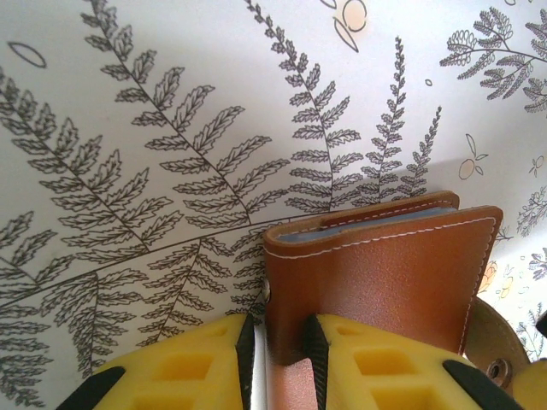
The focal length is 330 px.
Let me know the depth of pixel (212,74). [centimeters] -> 6.9cm.
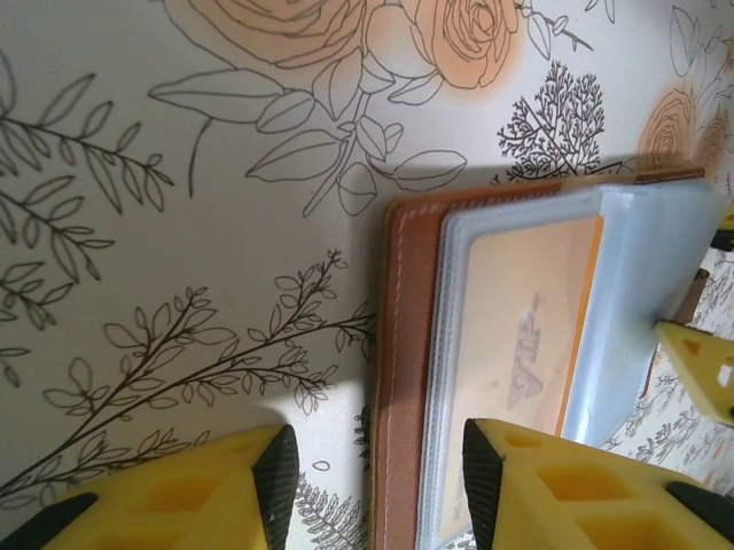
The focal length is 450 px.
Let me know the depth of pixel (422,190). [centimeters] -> 9.5cm.
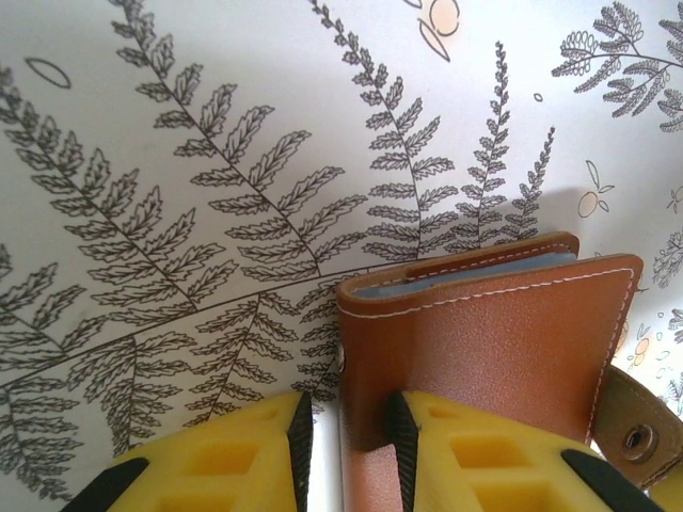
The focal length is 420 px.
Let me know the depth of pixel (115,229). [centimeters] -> 6.6cm.
